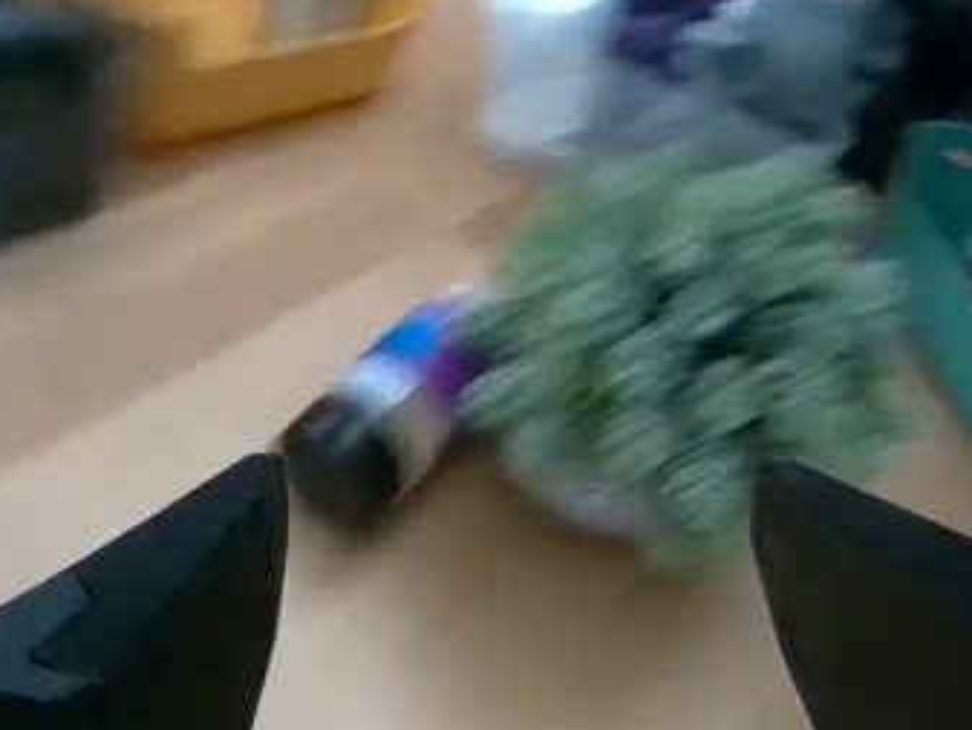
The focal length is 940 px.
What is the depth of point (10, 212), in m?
0.38
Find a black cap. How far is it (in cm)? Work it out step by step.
Position in the image: (341, 463)
Edges: (311, 406), (372, 527)
Apparent span = √((372 − 311)² + (527 − 406)²) = 136 px
Physical span ≈ 4.7 cm
Depth = focal length × physical span ÷ apparent span = 940 × 4.7 ÷ 136 = 32.5 cm
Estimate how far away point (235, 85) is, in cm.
45.7
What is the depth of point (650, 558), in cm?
36.7
